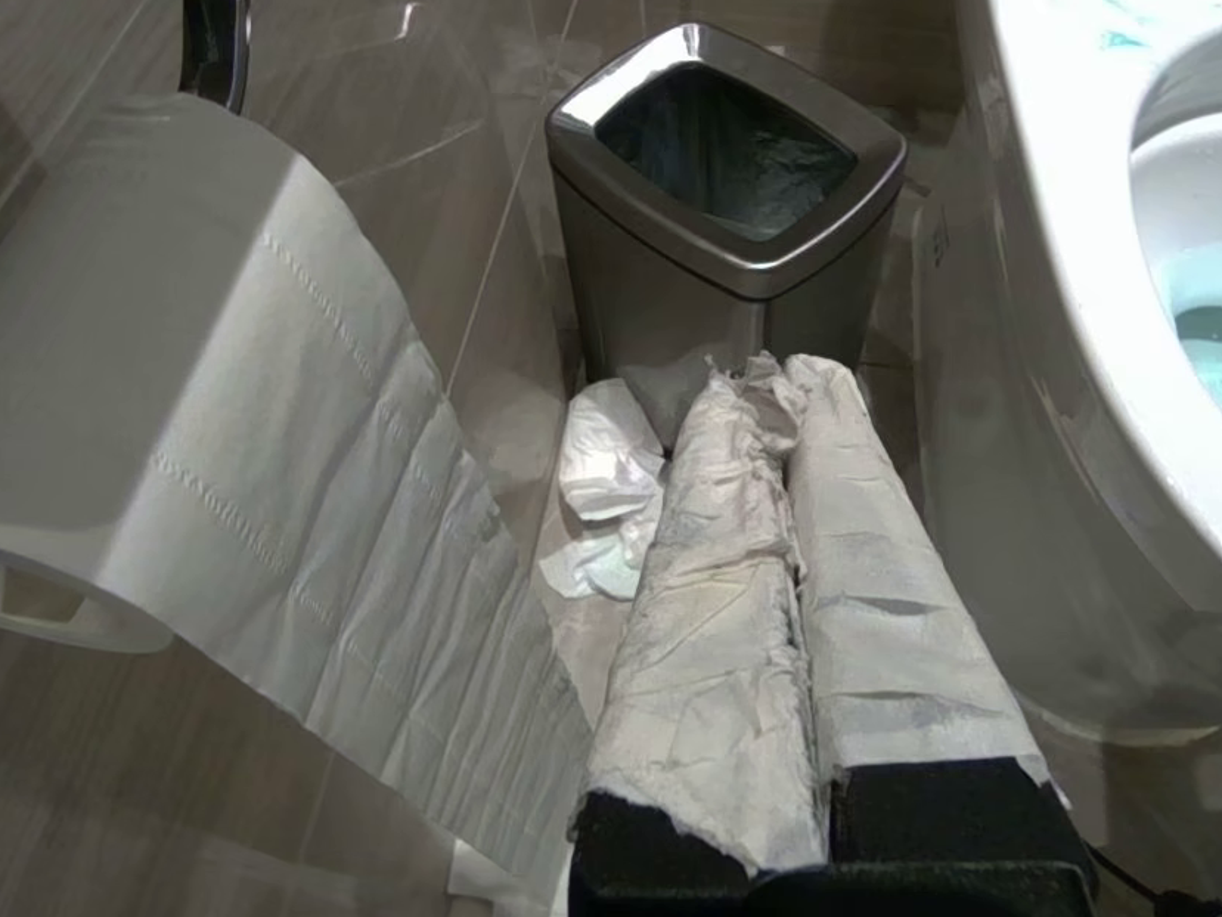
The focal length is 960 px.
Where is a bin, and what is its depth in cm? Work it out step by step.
Location: (726, 167)
Endpoints: (567, 254), (897, 195)
Size in the image = sqrt((897 - 567)^2 + (254 - 195)^2) = 335 px
Real size ≈ 25.6 cm
Distance = focal length * real size / size in the image = 960 * 25.6 / 335 = 73.4 cm
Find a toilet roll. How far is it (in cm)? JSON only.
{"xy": [168, 433], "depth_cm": 19.0}
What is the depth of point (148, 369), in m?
0.19
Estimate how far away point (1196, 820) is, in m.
0.70
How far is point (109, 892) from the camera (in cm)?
33.4
